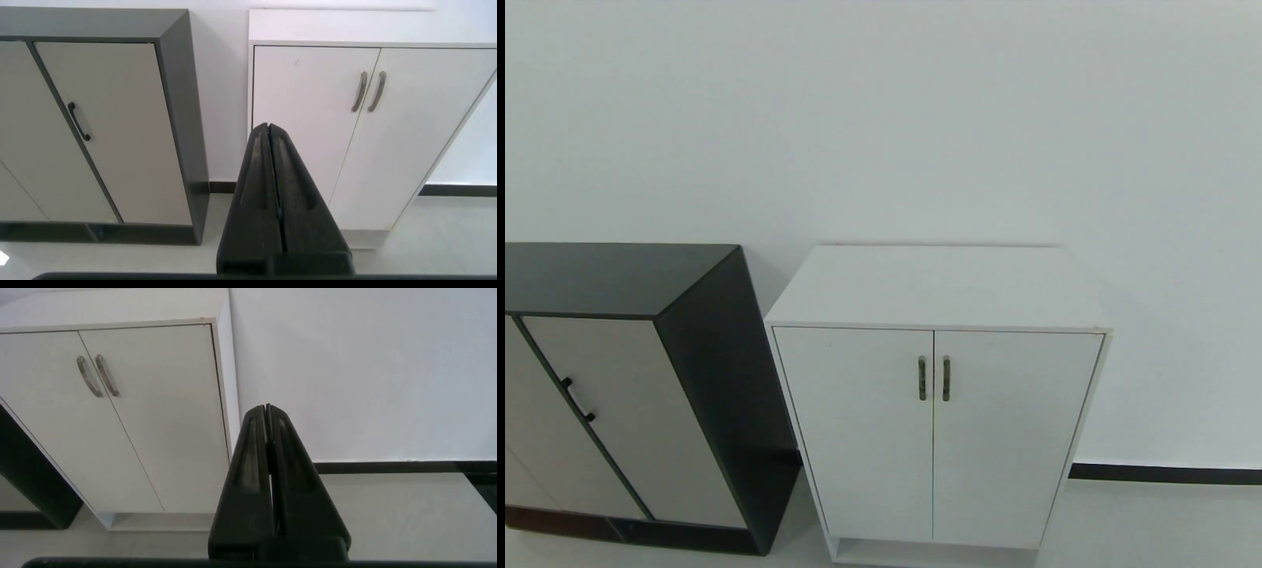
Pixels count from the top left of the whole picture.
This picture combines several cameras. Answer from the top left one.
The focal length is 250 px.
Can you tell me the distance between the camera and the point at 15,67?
539mm

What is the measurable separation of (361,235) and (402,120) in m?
0.544

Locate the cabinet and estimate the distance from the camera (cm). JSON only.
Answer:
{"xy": [365, 124], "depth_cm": 59.2}

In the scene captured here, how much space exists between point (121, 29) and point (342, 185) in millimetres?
670

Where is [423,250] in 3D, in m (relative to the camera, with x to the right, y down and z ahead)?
(0.657, 0.395, 0.946)

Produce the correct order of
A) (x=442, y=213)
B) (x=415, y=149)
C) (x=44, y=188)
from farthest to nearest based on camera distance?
(x=442, y=213), (x=44, y=188), (x=415, y=149)

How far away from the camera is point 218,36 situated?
2.448 ft

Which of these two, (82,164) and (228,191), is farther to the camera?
(228,191)

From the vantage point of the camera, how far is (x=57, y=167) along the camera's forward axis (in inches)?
28.37

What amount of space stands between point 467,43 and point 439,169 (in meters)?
0.787

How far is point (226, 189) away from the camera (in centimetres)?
114.3

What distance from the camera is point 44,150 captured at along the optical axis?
68.4cm

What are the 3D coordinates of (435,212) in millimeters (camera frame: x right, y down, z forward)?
(777, 283, 1051)

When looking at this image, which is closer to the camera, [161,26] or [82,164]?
[161,26]

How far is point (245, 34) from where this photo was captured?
73.4cm

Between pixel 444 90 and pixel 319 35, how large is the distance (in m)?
0.287

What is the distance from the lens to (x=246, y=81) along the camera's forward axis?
0.828 m

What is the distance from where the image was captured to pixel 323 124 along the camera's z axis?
0.599 meters
